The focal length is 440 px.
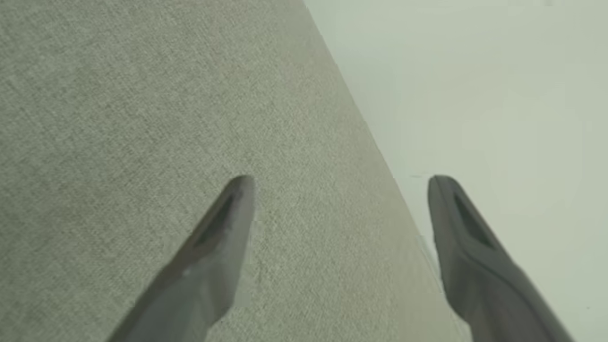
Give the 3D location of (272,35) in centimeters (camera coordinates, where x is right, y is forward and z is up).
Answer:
(-2.2, 31.2, 9.7)

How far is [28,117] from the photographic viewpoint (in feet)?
0.492

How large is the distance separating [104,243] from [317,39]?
0.295m

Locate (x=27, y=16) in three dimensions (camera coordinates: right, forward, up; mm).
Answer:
(-98, 159, 55)

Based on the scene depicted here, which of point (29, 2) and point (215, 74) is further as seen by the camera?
point (215, 74)

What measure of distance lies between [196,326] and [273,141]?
19.3 centimetres

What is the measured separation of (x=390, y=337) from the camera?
0.326 metres

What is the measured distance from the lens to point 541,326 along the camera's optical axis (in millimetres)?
63

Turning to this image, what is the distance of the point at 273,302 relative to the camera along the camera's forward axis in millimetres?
222

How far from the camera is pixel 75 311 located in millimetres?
147

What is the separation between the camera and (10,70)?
0.150 metres

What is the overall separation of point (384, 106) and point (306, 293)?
41.7cm

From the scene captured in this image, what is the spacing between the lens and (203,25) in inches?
9.45

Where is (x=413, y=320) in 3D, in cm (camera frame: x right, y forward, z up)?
(9.8, 38.0, -13.3)

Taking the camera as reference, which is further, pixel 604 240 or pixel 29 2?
pixel 604 240

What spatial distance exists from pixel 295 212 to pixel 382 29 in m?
0.378

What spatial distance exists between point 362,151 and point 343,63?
0.755 ft

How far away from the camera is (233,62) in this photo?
10.02 inches

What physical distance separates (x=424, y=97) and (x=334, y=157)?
314 millimetres

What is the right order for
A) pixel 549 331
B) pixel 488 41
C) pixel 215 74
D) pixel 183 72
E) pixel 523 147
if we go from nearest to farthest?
pixel 549 331, pixel 183 72, pixel 215 74, pixel 488 41, pixel 523 147

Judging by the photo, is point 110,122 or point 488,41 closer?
point 110,122

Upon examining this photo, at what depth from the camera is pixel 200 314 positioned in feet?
0.252

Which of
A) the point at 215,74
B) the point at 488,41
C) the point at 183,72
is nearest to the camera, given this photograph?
the point at 183,72
